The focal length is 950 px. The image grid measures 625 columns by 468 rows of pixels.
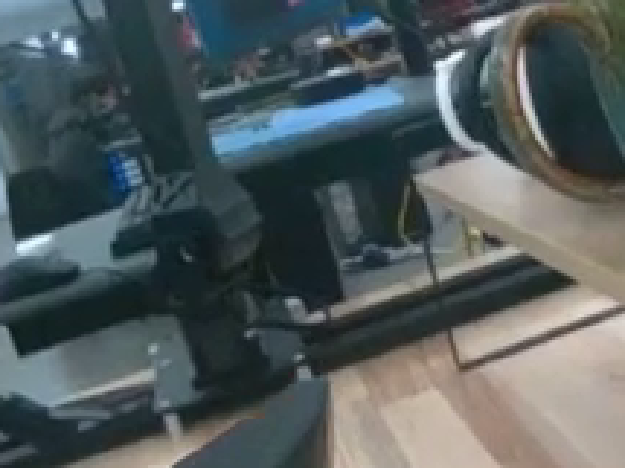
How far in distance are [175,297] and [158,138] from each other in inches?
5.02

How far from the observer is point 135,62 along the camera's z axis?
2.316 ft

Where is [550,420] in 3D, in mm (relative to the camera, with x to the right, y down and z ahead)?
(148, 115, 568)

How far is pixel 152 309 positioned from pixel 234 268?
350 millimetres

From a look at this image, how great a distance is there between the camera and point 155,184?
0.747 metres

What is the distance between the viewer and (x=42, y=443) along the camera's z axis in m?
0.764

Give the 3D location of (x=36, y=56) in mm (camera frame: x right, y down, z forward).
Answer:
(-1185, -771, 4294)

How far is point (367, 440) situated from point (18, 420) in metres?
0.300

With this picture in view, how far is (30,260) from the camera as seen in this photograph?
3.851 feet

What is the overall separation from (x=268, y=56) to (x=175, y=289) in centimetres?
61.8

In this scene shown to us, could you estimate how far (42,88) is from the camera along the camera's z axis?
432.5 cm

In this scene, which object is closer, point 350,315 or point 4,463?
point 4,463

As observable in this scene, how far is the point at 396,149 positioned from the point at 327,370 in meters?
0.455

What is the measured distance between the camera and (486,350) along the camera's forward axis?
712 millimetres

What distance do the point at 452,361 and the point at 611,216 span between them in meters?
0.322

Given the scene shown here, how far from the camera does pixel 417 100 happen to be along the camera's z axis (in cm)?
118.3

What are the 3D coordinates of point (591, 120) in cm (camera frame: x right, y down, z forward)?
(10.7, -4.4, 35.3)

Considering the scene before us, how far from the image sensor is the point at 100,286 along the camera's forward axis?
3.516 ft

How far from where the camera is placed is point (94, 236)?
1.299 m
